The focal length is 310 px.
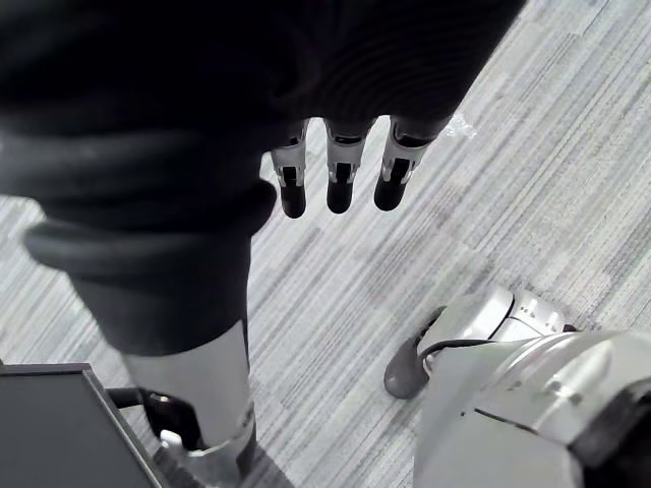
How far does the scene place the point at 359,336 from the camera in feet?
1.942

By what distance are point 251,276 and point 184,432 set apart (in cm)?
61.7

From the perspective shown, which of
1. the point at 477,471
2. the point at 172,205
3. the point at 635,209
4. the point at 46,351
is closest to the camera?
the point at 172,205

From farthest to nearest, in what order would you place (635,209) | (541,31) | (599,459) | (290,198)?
(541,31) > (635,209) > (290,198) > (599,459)

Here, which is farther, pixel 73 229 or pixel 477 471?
pixel 477 471

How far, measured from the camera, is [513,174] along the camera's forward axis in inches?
21.78

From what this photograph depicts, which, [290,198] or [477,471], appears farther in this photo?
[290,198]

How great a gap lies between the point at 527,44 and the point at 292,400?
32.63 inches

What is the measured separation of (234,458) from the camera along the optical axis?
11.2 centimetres

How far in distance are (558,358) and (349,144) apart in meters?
0.141

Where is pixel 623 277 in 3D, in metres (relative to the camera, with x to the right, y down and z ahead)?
(0.487, 0.033, 0.478)

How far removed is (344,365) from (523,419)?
0.480m

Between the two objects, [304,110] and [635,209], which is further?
[635,209]

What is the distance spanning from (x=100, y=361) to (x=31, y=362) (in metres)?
0.276

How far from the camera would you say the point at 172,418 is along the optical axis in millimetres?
85

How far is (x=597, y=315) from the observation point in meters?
0.480

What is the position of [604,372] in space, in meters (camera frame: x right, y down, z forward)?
(0.115, 0.046, 0.120)

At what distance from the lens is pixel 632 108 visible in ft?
1.677

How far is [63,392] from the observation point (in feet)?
1.635

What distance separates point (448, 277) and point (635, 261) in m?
0.280

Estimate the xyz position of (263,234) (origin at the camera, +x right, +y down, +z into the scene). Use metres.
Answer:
(-0.120, -0.050, 0.709)

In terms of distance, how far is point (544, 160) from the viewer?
0.541m

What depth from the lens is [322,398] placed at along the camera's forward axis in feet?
1.937
